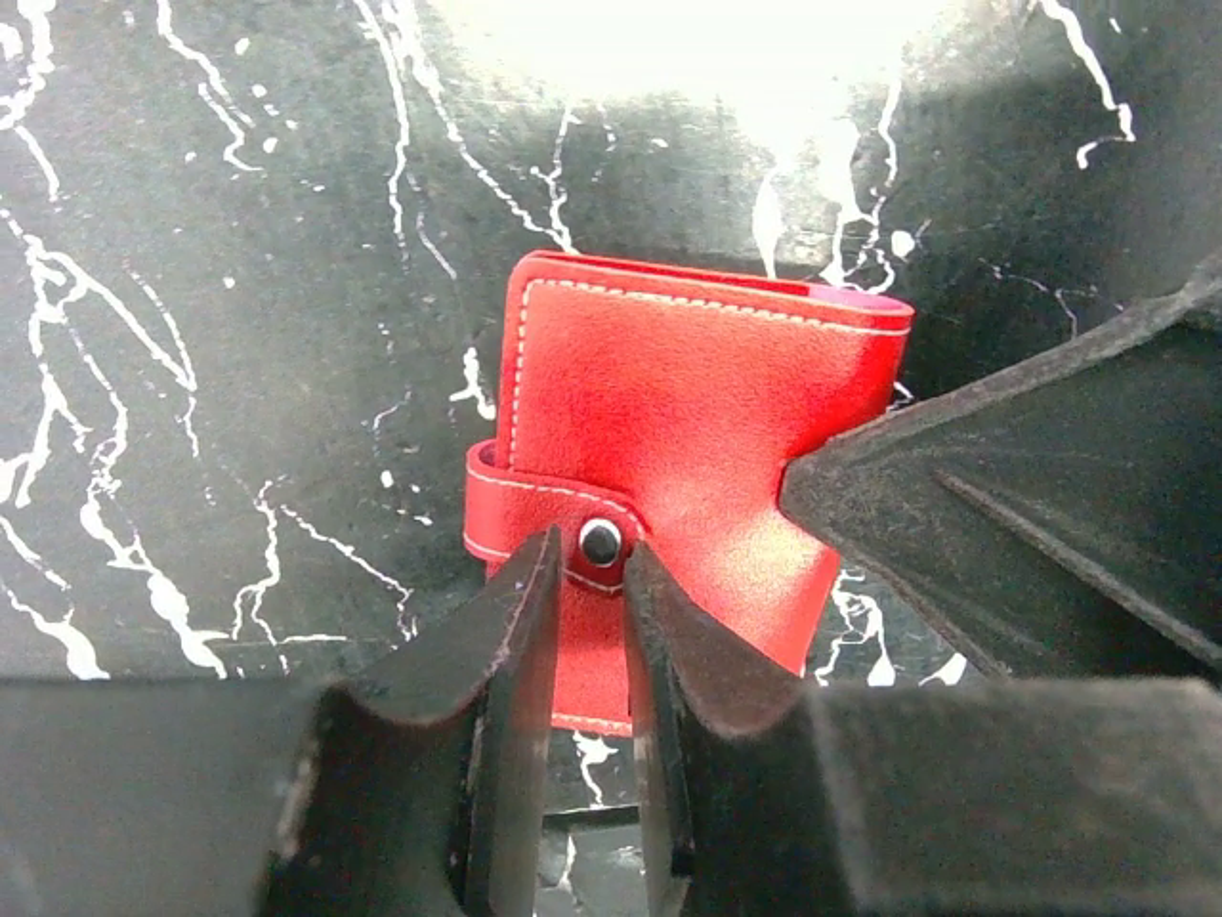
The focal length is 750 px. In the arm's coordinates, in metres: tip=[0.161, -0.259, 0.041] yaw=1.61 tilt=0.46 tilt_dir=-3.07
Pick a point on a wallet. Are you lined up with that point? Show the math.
Wallet: at (663, 390)
Going straight down, the gripper lands at: (588, 552)
Error right in the picture ≈ 0.014 m
Error up in the picture ≈ 0.033 m
Picture right, in the arm's axes = (cos(yaw), sin(yaw)) = (cos(1.61), sin(1.61)) = (-0.039, 0.999)
Picture up, in the arm's axes = (-sin(yaw), cos(yaw)) = (-0.999, -0.039)
Move = error right × picture right + error up × picture up = 0.014 × (-0.039, 0.999) + 0.033 × (-0.999, -0.039) = (-0.034, 0.013) m
New position = tip + move = (0.161, -0.259) + (-0.034, 0.013) = (0.127, -0.246) m
Distance to move = √((-0.034)² + 0.013²) = 0.036 m
Lined up (within 0.02 m)? 0.036 ≥ 0.02, so no
